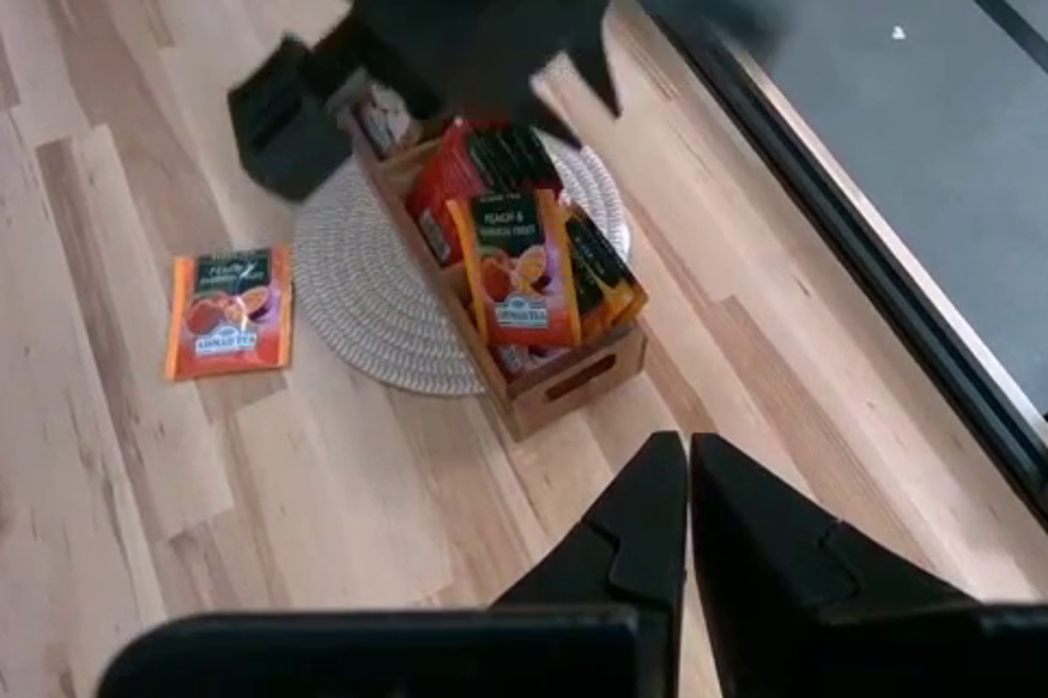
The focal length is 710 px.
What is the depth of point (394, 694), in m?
0.04
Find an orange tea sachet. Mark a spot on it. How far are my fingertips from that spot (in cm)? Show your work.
Where the fingertips would meet: at (696, 457), depth ≈ 10.9 cm
Orange tea sachet: at (231, 294), depth ≈ 40.0 cm
Ahead = object depth − fingertip depth = 40.0 − 10.9 = 29.1 cm
Right of the fingertips ≈ -23.7 cm
Down from the fingertips ≈ -4.3 cm
Total distance = √(ahead² + right² + down²) = √(29.1² + (-23.7)² + (-4.3)²) = 37.8 cm
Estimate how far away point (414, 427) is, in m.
0.38
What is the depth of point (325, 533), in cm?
35.4
